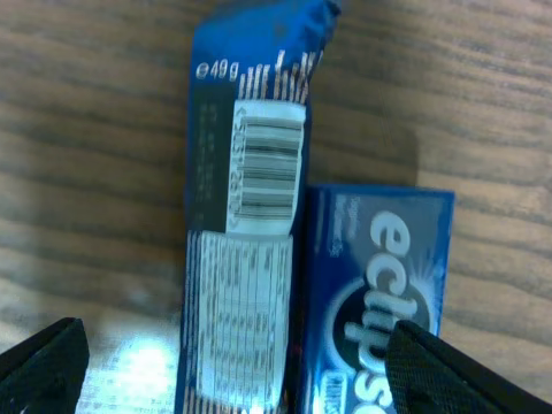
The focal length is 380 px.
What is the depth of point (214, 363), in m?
0.091
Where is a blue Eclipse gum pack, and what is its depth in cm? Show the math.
Pixel: (377, 240)
Edges: (307, 298), (441, 304)
Span in the image = sqrt((441 - 307)^2 + (304 - 298)^2) = 134 px
Real span: about 3.6 cm
Depth = focal length * real span / span in the image = 380 * 3.6 / 134 = 10.2 cm
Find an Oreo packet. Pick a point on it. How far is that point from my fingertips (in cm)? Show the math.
Where the fingertips would meet: pixel (230, 339), depth: about 9.5 cm
Oreo packet: pixel (260, 40), depth: about 8.6 cm
Ahead = object depth - fingertip depth = 8.6 - 9.5 = -0.9 cm
Right of the fingertips: about 0.7 cm
Down from the fingertips: about -7.2 cm
Total distance = sqrt(ahead^2 + right^2 + down^2) = sqrt((-0.9)^2 + 0.7^2 + (-7.2)^2) = 7.3 cm
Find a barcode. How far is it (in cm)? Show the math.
Pixel: (268, 121)
Edges: (260, 233), (270, 101)
Span in the image = sqrt((270 - 260)^2 + (233 - 101)^2) = 132 px
Real span: about 3.0 cm
Depth = focal length * real span / span in the image = 380 * 3.0 / 132 = 8.6 cm
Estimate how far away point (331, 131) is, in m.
0.112
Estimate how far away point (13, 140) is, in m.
0.105
